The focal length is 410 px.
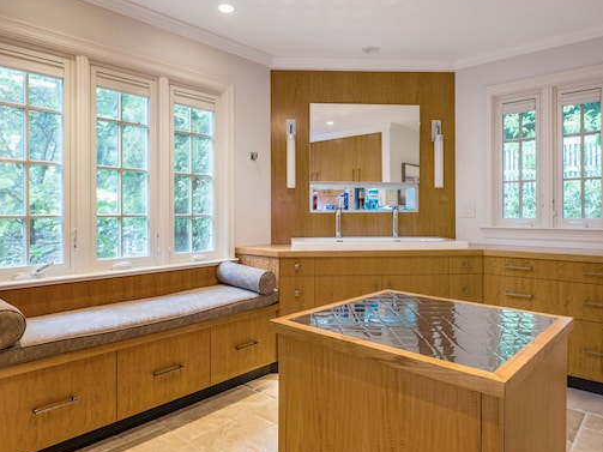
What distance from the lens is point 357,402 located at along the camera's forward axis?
122 cm

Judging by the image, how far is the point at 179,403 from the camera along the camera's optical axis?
8.42ft

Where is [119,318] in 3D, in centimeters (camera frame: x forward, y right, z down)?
(225, -99, 50)

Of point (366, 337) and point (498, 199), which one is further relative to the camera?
point (498, 199)

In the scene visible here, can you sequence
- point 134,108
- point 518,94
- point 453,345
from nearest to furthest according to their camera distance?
point 453,345 → point 134,108 → point 518,94

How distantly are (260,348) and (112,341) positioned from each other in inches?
43.8

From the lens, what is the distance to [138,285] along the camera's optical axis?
278 cm

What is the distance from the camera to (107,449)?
2.12m

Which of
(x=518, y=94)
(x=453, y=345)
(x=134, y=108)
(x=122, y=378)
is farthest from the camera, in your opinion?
(x=518, y=94)

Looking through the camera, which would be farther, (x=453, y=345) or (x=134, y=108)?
(x=134, y=108)

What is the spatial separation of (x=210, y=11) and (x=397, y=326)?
8.24 ft

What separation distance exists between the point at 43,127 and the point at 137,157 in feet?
1.93

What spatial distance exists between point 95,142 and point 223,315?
1381 millimetres

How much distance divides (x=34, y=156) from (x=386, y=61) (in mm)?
2861

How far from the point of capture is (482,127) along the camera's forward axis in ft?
11.9

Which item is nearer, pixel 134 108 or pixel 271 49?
pixel 134 108

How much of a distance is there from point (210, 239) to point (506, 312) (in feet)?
7.71

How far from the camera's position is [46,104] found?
8.09 feet

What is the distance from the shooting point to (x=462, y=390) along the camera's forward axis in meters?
1.01

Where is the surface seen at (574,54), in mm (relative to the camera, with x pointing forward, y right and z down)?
(3178, 2118, -1327)

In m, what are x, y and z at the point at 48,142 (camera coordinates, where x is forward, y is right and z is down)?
(2.47, -1.51, -0.50)

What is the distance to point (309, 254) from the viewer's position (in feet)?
10.1

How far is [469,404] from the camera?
100 cm
